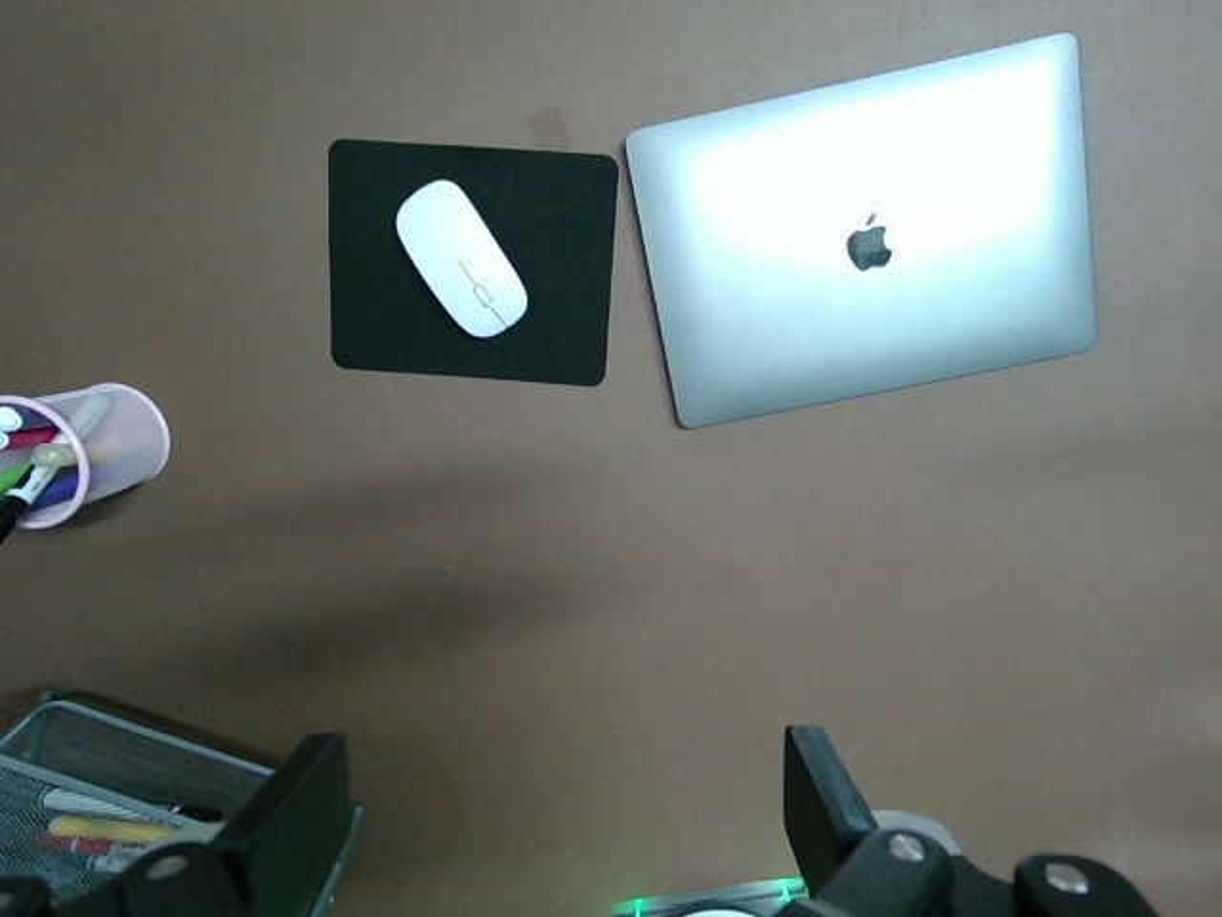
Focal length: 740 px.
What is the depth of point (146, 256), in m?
0.542
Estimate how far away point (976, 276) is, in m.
0.516
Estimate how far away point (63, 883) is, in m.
0.609
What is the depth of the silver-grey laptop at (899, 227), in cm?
50.5
